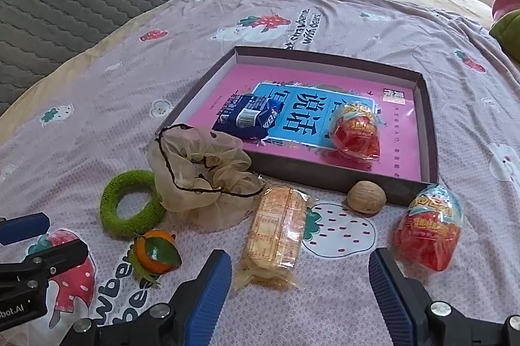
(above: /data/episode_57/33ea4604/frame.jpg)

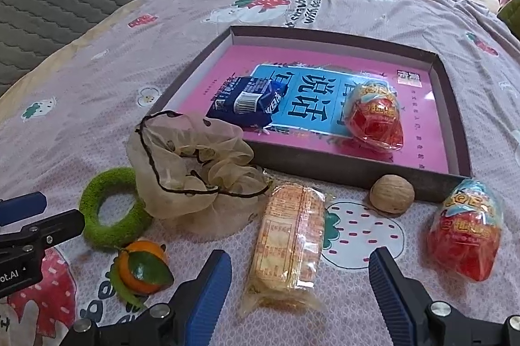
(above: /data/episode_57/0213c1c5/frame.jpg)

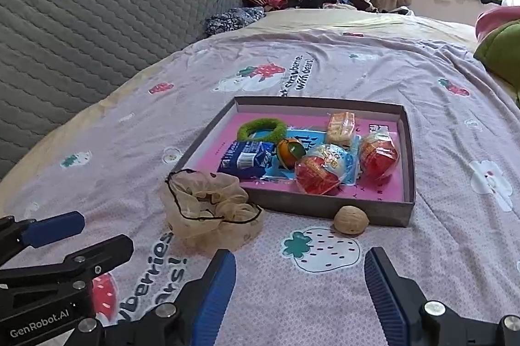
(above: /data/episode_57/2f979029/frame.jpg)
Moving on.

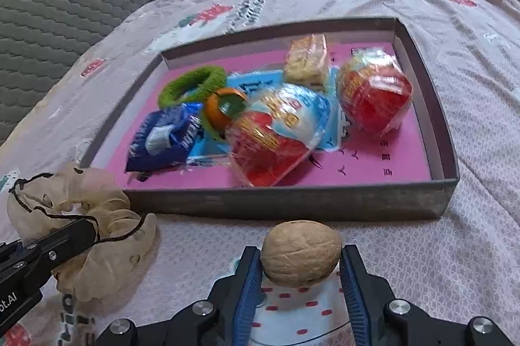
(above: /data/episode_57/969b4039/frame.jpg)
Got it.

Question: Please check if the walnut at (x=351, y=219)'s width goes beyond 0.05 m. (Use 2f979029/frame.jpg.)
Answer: no

